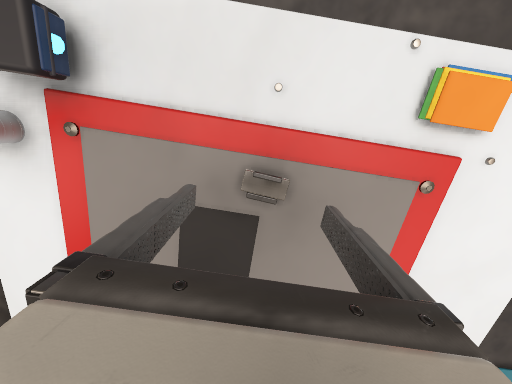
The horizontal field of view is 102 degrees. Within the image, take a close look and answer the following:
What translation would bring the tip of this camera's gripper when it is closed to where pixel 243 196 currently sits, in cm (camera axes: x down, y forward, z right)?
(-0.9, 4.7, -1.9)

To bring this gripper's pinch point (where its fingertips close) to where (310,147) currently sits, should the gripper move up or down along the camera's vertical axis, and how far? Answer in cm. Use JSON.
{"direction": "up", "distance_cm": 6.5}

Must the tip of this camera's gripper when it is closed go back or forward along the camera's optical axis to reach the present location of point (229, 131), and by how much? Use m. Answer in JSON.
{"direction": "forward", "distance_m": 0.027}

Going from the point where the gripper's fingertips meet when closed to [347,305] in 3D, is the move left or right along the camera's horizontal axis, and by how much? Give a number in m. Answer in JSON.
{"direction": "right", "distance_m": 0.027}

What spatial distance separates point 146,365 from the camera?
0.044 meters

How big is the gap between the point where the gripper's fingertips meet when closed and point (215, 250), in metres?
0.111

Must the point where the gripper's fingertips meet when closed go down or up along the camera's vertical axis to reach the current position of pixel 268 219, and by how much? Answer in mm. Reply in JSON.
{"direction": "down", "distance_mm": 21}

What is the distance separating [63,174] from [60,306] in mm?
280

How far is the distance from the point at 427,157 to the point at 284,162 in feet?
0.537

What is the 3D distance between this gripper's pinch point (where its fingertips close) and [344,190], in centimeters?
11.2

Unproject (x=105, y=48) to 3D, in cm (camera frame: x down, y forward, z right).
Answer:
(-15.2, 22.0, -16.0)

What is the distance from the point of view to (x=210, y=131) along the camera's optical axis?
9.25 inches

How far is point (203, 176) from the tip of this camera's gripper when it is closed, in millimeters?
85

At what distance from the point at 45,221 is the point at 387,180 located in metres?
0.451

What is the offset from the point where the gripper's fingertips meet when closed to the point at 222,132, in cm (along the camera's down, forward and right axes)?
(-8.2, 2.7, -4.2)

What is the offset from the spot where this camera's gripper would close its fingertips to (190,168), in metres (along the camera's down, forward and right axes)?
(-0.042, 0.038, -0.082)

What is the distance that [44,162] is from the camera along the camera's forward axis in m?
0.260

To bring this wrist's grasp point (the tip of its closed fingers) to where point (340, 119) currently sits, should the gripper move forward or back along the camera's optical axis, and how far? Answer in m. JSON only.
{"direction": "forward", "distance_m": 0.027}

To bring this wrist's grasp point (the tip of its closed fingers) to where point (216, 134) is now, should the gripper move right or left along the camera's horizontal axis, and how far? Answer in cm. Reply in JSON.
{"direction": "left", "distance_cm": 4.9}

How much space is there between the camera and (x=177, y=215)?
0.158 m
